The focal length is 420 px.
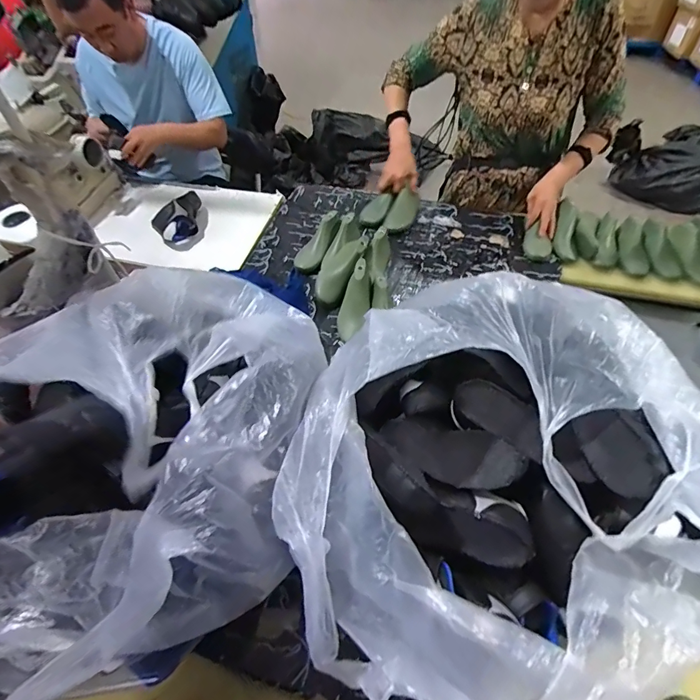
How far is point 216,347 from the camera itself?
1.523 ft

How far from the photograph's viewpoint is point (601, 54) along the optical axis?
38.10 inches

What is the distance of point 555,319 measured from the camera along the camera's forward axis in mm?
472

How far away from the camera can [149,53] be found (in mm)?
1236

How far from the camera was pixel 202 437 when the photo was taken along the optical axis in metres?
0.407

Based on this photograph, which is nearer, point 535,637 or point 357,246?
point 535,637

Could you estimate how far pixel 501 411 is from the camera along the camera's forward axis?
51.3 centimetres

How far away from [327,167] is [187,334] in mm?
2305

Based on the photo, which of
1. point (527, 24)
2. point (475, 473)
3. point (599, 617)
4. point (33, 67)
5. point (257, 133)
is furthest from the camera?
point (257, 133)

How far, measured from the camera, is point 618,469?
0.458 m

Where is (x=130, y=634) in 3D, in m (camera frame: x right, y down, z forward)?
(-0.200, 0.260, 0.382)

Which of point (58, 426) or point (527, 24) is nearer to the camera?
point (58, 426)

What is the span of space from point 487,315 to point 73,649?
520mm

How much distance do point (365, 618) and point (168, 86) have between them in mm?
1530

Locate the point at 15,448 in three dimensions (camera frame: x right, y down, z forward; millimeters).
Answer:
(-244, 72, 305)

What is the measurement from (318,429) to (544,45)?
1.044m

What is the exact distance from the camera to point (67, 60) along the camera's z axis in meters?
1.682

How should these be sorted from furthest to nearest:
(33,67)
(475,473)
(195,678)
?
(33,67), (195,678), (475,473)

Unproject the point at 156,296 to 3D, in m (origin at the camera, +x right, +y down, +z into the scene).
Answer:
(-0.223, -0.062, 0.482)

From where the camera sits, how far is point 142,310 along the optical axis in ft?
1.483

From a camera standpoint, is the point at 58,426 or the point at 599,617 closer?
the point at 58,426

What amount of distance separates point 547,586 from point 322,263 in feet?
2.651

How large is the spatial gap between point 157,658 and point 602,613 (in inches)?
19.04
